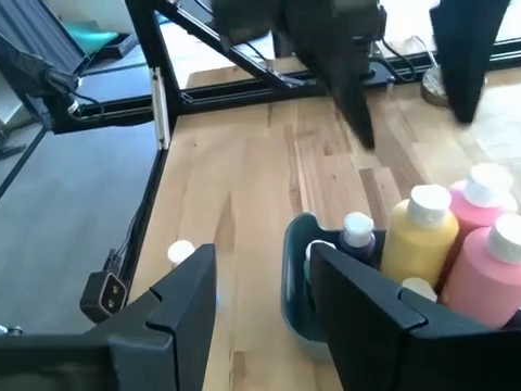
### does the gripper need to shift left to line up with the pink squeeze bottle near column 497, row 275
no

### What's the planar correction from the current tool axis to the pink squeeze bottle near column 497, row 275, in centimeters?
right 16.5 centimeters / down 7.7 centimeters

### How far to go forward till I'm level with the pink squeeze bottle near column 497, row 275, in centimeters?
10.6 centimeters

